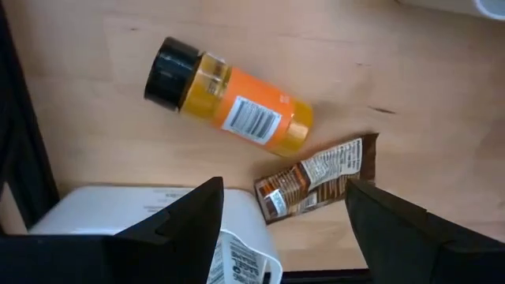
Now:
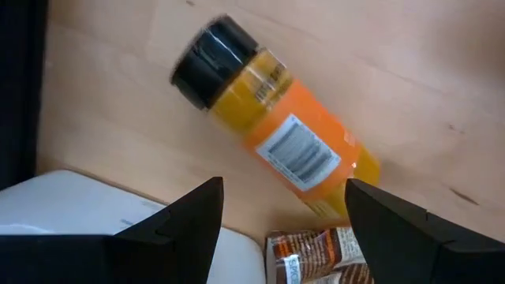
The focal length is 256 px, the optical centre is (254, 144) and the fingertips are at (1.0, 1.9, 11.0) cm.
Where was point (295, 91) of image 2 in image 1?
[235, 77]
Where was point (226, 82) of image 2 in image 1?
[186, 87]
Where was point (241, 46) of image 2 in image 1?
[187, 57]
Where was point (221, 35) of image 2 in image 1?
[169, 53]
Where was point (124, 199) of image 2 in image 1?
[137, 194]
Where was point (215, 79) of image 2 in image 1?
[177, 87]
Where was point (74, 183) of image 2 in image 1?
[94, 194]
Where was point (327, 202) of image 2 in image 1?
[284, 146]
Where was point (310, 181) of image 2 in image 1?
[265, 136]
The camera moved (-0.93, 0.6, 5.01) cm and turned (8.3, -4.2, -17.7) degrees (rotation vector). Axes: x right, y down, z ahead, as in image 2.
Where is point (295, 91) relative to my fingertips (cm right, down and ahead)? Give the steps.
Same point in image 1: (235, 77)
Lens distortion: small
Corrected for the turn = (235, 77) rotated by (-8.3, 4.2, 17.7) degrees = (269, 115)
Disparity in x = 269 - 295 = -26 px
Pixels from centre = 269 - 254 = 15 px
Depth = (focal length * move right - pixels from centre * move ahead) / disparity = (256 * (-0.93) - 15 * 5.01) / (-26) = (-238.08 - 75.15) / (-26) = -313.23 / (-26) = 12.0 cm
Right of the camera = (x - centre x) * depth / focal length = (295 - 254) * 12.0 / 256 = 1.9 cm
Down from the camera = (y - centre y) * depth / focal length = (91 - 144) * 12.0 / 256 = -2.5 cm
From the fingertips = (right, down, depth) - fingertips = (1.9, -2.5, 12.0) - (1.0, 1.9, 11.0) = (0.9, -4.4, 1.0) cm
If I closed now, would that point be between the fingertips? no
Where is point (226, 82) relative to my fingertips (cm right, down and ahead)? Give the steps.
Same point in image 1: (186, 87)
Lens distortion: small
Corrected for the turn = (186, 87) rotated by (-8.3, 4.2, 17.7) degrees = (221, 111)
Disparity in y = 111 - 82 = 29 px
Pixels from centre = 111 - 144 = -33 px
Depth = (focal length * move down - pixels from centre * move ahead) / disparity = (256 * 0.6 - (-33) * 5.01) / 29 = (153.6 - (-165.33)) / 29 = 318.93 / 29 = 11.0 cm
Right of the camera = (x - centre x) * depth / focal length = (226 - 254) * 11.0 / 256 = -1.2 cm
Down from the camera = (y - centre y) * depth / focal length = (82 - 144) * 11.0 / 256 = -2.7 cm
From the fingertips = (right, down, depth) - fingertips = (-1.2, -2.7, 11.0) - (1.0, 1.9, 11.0) = (-2.2, -4.6, 0.0) cm
If I closed now, would that point be between the fingertips? no
